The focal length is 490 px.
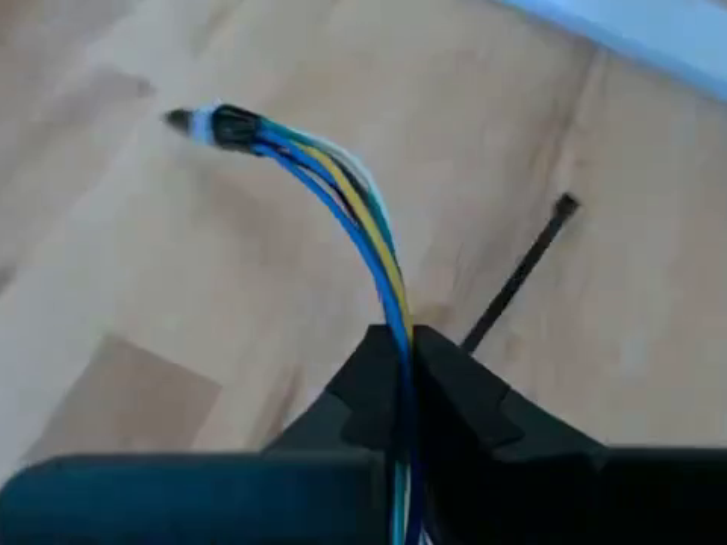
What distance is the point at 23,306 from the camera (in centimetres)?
16.3

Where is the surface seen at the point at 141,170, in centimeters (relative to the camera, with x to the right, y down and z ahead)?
(-8.7, -4.0, 19.1)

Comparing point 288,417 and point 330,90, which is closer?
point 288,417

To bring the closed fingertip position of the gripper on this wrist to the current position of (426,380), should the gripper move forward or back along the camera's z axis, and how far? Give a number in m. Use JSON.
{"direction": "back", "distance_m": 0.027}

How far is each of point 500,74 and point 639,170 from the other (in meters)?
0.074

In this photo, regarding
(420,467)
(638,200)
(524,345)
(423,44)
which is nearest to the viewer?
(420,467)

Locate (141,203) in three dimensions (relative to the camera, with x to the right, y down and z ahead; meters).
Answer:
(-0.084, -0.026, 0.184)

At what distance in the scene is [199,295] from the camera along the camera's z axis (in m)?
0.170

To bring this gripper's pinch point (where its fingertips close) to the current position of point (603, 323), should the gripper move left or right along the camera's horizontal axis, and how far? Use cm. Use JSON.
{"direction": "right", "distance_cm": 7.7}

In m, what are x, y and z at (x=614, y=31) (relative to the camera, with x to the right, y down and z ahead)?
(0.119, -0.115, 0.234)

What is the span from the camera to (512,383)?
6.47 inches

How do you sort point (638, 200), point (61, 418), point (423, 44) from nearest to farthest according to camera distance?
1. point (61, 418)
2. point (638, 200)
3. point (423, 44)

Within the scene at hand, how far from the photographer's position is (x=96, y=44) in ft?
0.717

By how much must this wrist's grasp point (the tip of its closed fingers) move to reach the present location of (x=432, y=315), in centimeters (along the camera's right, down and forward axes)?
(1.6, -0.3, 6.4)

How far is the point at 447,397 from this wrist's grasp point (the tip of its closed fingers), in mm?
37

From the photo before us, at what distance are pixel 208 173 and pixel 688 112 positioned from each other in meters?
0.212

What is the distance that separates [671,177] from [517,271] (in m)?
0.085

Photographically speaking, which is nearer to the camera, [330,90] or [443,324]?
[443,324]

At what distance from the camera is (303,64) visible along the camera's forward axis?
0.221 meters

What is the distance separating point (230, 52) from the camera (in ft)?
0.728

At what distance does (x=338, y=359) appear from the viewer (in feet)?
0.537

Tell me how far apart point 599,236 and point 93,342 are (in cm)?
18.7

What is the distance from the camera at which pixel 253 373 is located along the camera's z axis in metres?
0.160

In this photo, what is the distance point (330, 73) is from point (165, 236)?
10.4 cm

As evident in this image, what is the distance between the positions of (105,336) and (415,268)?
0.358 ft

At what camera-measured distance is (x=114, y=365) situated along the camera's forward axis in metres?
0.157

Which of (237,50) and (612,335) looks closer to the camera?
(612,335)
